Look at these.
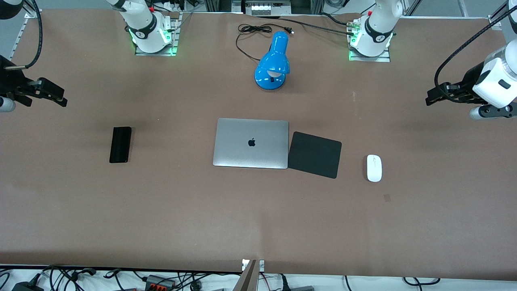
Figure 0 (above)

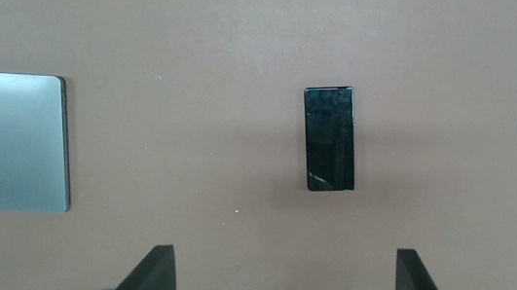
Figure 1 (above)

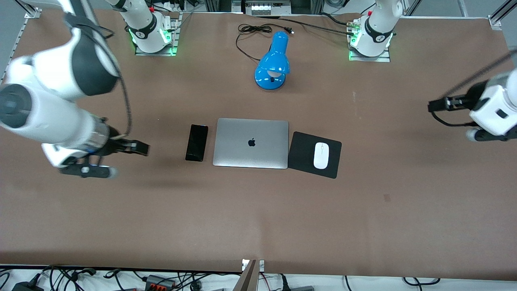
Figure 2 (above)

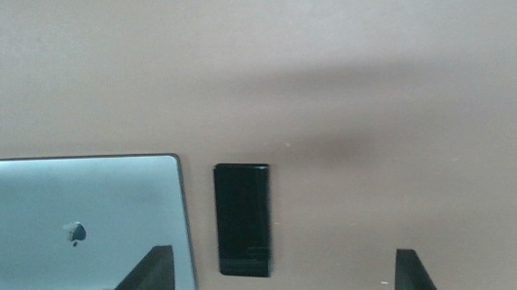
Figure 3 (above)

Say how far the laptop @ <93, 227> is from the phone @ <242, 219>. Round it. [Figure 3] 21 centimetres
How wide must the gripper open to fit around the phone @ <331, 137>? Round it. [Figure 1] 7 centimetres
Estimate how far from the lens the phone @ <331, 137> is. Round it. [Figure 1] 56 centimetres
